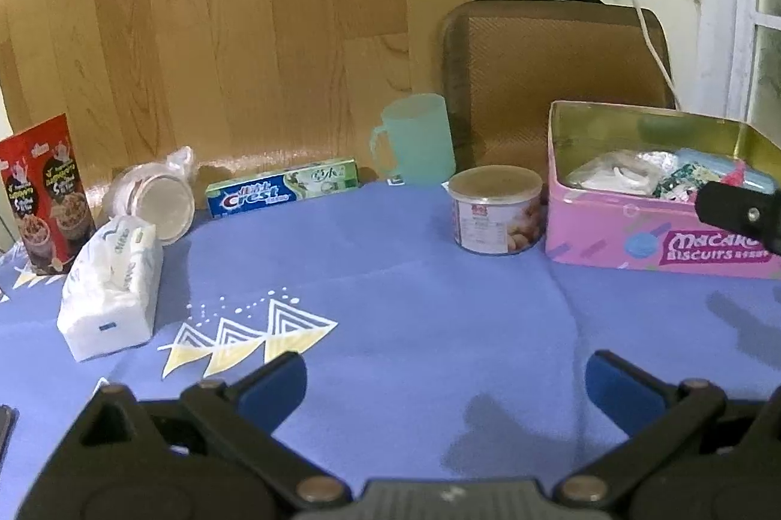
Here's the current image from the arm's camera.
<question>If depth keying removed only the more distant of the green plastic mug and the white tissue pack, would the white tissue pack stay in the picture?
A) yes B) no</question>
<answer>A</answer>
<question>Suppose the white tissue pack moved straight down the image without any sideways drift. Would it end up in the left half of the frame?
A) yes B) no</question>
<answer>A</answer>
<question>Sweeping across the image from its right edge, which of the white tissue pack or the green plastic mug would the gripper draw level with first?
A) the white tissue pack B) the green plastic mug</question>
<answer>B</answer>
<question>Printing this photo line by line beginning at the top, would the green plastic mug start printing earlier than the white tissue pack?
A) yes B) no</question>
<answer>A</answer>
